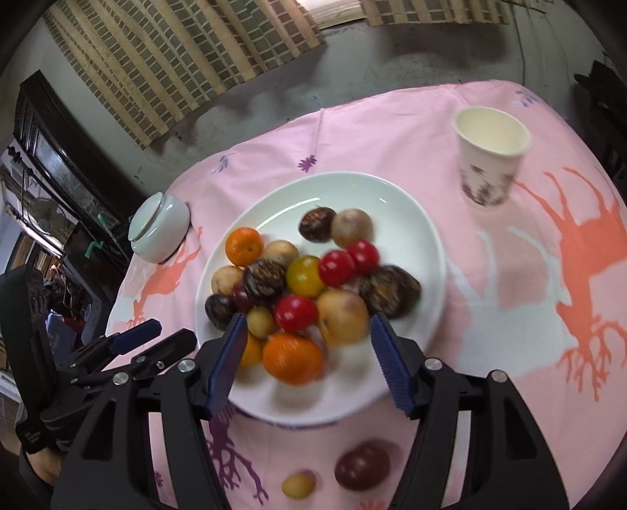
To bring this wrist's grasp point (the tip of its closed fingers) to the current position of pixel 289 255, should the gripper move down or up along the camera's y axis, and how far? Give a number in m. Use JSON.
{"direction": "up", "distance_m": 0.038}

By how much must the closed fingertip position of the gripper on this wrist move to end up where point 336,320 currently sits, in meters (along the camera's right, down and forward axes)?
(0.017, 0.008, 0.036)

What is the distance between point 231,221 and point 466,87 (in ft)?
1.517

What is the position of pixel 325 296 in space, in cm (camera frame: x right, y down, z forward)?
(1.1, 3.0, 17.8)

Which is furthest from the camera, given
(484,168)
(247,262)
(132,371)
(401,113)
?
(401,113)

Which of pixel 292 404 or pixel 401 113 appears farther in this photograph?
pixel 401 113

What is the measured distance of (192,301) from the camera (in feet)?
0.988

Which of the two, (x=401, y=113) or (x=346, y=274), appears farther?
(x=401, y=113)

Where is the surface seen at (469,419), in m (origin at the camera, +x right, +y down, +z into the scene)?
(0.118, 0.120, 0.118)

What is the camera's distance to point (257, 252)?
26.1cm

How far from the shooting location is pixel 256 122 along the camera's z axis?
0.864 metres

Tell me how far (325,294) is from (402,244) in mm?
88

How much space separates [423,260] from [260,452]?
229mm

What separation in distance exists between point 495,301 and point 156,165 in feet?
4.691

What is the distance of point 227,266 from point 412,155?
0.257 meters

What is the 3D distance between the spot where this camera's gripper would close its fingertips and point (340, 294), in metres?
0.048

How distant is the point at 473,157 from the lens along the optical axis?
0.486 feet

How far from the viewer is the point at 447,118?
0.259 metres

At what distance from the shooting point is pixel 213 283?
24.8cm

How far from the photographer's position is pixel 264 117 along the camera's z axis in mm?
847

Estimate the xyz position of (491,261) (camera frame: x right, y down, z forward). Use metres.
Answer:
(0.158, 0.004, 0.167)

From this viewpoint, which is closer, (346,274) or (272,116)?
(346,274)

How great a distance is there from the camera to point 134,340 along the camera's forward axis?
173 mm

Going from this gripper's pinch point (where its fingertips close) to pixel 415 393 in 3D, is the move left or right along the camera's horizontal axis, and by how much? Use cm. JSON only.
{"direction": "right", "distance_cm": 3.4}

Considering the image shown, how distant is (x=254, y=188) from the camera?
0.360 meters

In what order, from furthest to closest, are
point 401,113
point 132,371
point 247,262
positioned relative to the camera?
point 401,113 > point 247,262 > point 132,371

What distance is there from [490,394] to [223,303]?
226 millimetres
